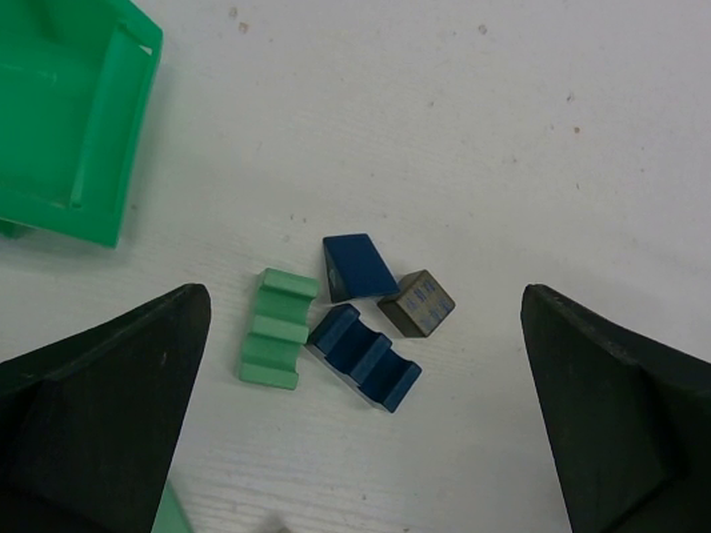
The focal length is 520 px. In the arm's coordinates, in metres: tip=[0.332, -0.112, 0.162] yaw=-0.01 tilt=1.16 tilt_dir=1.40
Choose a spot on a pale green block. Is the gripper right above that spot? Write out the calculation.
Pale green block: pixel (174, 529)
Going straight down, the gripper lands at: (275, 352)
Gap right in the picture: about -0.042 m
Gap up in the picture: about -0.085 m
Picture right, in the arm's axes = (cos(yaw), sin(yaw)) = (cos(-0.01), sin(-0.01)) = (1.000, -0.010)
Picture up, in the arm's axes = (-sin(yaw), cos(yaw)) = (0.010, 1.000)
Move = gap right * picture right + gap up * picture up = -0.042 * (1.000, -0.010) + (-0.085) * (0.010, 1.000) = (-0.043, -0.085) m
Goal = tip + move = (0.332, -0.112) + (-0.043, -0.085) = (0.289, -0.197) m
Length of the move = sqrt((-0.043)^2 + (-0.085)^2) = 0.095 m
Lined up (within 0.02 m)? 0.095 >= 0.02, so no
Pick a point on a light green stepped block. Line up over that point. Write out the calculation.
Light green stepped block: pixel (276, 329)
Going straight down, the gripper lands at: (275, 352)
Gap right in the picture: about -0.001 m
Gap up in the picture: about 0.011 m
Picture right, in the arm's axes = (cos(yaw), sin(yaw)) = (cos(-0.01), sin(-0.01)) = (1.000, -0.010)
Picture up, in the arm's axes = (-sin(yaw), cos(yaw)) = (0.010, 1.000)
Move = gap right * picture right + gap up * picture up = -0.001 * (1.000, -0.010) + 0.011 * (0.010, 1.000) = (-0.001, 0.011) m
Goal = tip + move = (0.332, -0.112) + (-0.001, 0.011) = (0.331, -0.101) m
Length of the move = sqrt((-0.001)^2 + 0.011^2) = 0.011 m
Lined up before moving (within 0.02 m)? 0.011 < 0.02, so yes
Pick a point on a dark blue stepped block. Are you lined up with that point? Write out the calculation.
Dark blue stepped block: pixel (363, 356)
Going straight down, the gripper lands at: (275, 352)
Gap right in the picture: about 0.047 m
Gap up in the picture: about -0.002 m
Picture right, in the arm's axes = (cos(yaw), sin(yaw)) = (cos(-0.01), sin(-0.01)) = (1.000, -0.010)
Picture up, in the arm's axes = (-sin(yaw), cos(yaw)) = (0.010, 1.000)
Move = gap right * picture right + gap up * picture up = 0.047 * (1.000, -0.010) + (-0.002) * (0.010, 1.000) = (0.047, -0.002) m
Goal = tip + move = (0.332, -0.112) + (0.047, -0.002) = (0.379, -0.114) m
Length of the move = sqrt(0.047^2 + (-0.002)^2) = 0.047 m
Lined up (within 0.02 m)? 0.047 >= 0.02, so no
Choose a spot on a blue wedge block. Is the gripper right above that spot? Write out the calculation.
Blue wedge block: pixel (356, 264)
Going straight down, the gripper lands at: (275, 352)
Gap right in the picture: about 0.042 m
Gap up in the picture: about 0.050 m
Picture right, in the arm's axes = (cos(yaw), sin(yaw)) = (cos(-0.01), sin(-0.01)) = (1.000, -0.010)
Picture up, in the arm's axes = (-sin(yaw), cos(yaw)) = (0.010, 1.000)
Move = gap right * picture right + gap up * picture up = 0.042 * (1.000, -0.010) + 0.050 * (0.010, 1.000) = (0.043, 0.050) m
Goal = tip + move = (0.332, -0.112) + (0.043, 0.050) = (0.375, -0.062) m
Length of the move = sqrt(0.043^2 + 0.050^2) = 0.066 m
Lined up (within 0.02 m)? 0.066 >= 0.02, so no
